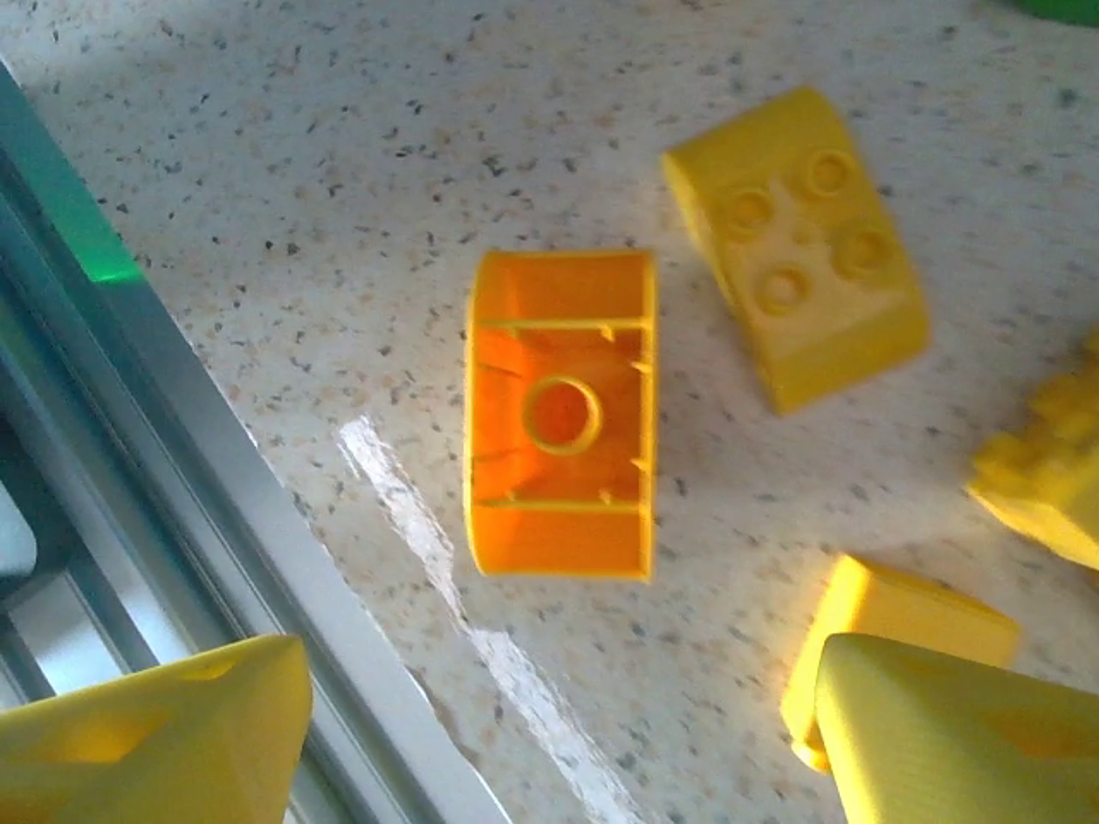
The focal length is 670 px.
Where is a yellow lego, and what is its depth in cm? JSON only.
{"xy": [792, 227], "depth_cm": 12.7}
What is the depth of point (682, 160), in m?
0.14
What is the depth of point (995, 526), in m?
0.14
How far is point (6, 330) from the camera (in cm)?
18.0
